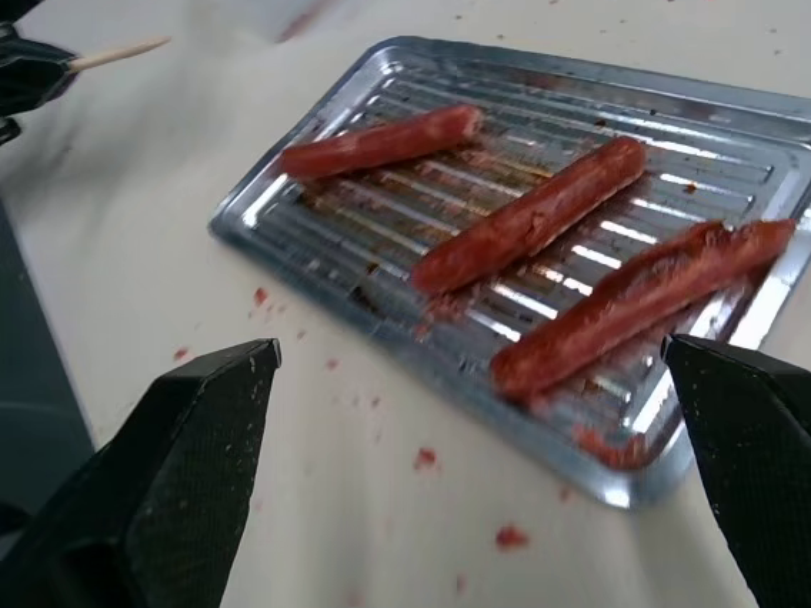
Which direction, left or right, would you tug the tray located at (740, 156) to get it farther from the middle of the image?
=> Right
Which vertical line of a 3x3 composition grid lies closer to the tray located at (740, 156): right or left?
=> Right
